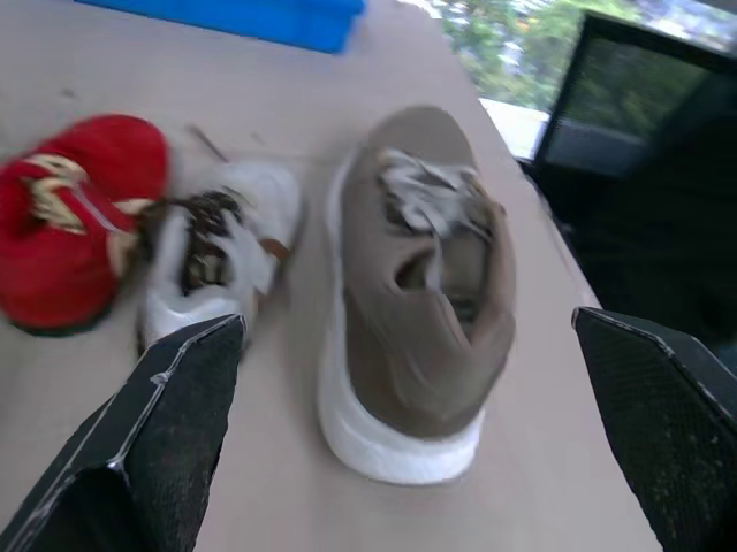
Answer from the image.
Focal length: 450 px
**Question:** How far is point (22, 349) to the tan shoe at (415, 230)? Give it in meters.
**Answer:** about 0.186 m

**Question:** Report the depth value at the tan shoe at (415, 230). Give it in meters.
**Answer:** about 0.204 m

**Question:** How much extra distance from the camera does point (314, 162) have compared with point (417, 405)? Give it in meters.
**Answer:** about 0.147 m

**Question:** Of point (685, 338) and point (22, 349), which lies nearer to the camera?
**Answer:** point (685, 338)

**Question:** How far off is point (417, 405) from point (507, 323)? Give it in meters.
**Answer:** about 0.048 m

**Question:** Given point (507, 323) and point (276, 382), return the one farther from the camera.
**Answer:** point (276, 382)

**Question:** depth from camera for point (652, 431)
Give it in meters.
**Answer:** about 0.074 m

